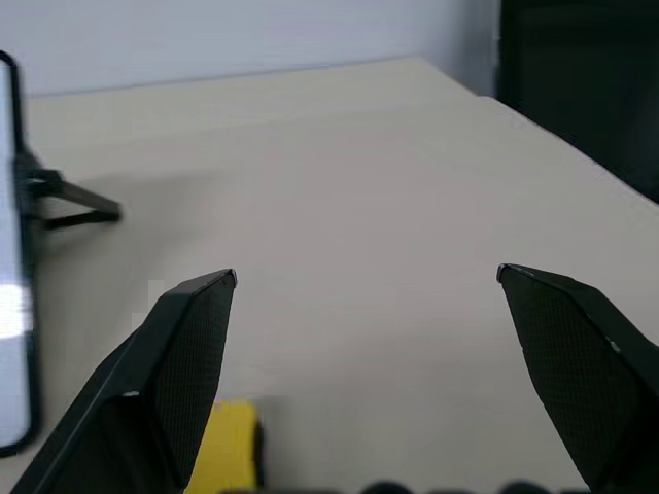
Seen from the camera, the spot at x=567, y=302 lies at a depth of 7.4 cm.
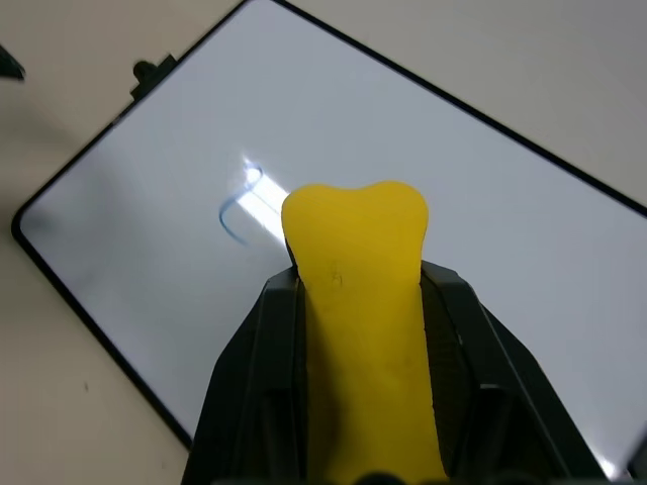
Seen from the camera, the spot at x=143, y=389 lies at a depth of 16.8 cm.
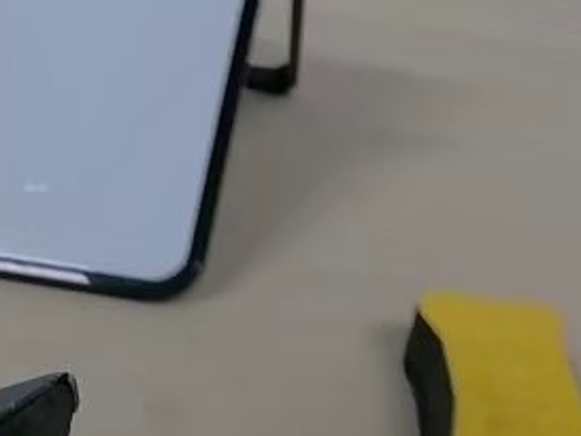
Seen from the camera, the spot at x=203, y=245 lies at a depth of 24.8 cm.
